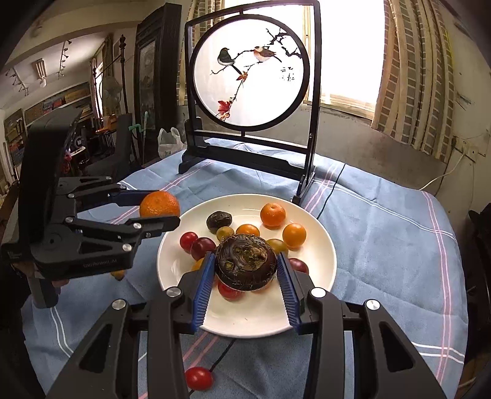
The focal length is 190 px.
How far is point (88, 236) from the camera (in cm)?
10.7
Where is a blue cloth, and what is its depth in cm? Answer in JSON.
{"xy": [384, 245], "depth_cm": 28.5}
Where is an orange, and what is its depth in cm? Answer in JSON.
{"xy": [160, 208], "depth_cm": 17.0}
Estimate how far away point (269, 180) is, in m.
0.478
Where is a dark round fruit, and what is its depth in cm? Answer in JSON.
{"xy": [245, 261], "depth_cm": 11.7}
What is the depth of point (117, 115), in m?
1.807
